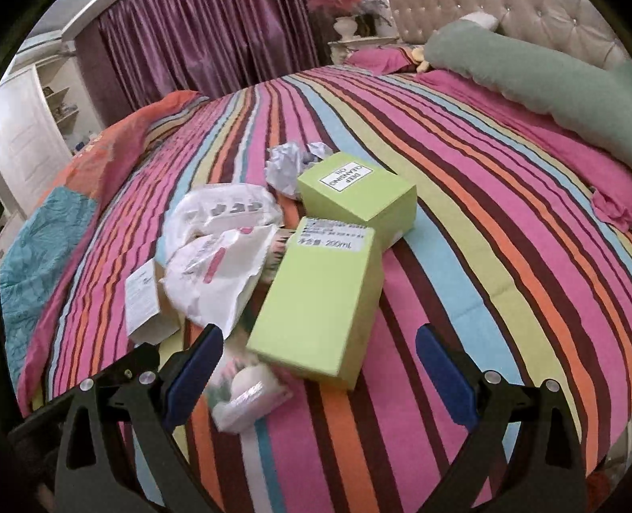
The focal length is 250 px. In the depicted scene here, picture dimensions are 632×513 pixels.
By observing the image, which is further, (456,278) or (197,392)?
(456,278)

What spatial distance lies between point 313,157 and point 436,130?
230 mm

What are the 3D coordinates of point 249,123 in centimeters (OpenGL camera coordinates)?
(-15.8, 31.5, -50.4)

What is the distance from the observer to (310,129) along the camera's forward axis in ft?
1.28

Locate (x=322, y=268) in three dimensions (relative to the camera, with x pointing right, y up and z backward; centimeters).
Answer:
(0.3, -0.6, -12.7)

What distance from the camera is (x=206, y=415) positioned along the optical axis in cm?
13.7

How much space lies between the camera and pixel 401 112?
38.4 centimetres

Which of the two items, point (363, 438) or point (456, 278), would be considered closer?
point (363, 438)

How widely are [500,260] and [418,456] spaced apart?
15.9 centimetres

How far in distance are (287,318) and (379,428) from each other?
3.42 inches

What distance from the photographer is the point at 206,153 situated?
0.44 metres

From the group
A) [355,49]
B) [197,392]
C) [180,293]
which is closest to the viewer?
[197,392]

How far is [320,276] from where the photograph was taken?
125mm

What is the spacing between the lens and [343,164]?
0.20 meters

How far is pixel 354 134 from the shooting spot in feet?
1.13

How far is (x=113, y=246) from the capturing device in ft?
1.04

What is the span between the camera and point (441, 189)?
0.744ft

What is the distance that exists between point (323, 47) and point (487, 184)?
8.138 feet

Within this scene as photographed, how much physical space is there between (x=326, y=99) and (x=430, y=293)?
21.67 inches

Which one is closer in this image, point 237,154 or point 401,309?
point 401,309

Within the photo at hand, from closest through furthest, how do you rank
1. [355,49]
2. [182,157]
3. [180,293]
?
[180,293], [182,157], [355,49]

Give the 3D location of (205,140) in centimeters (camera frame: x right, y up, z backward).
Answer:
(-26.7, 28.0, -50.5)
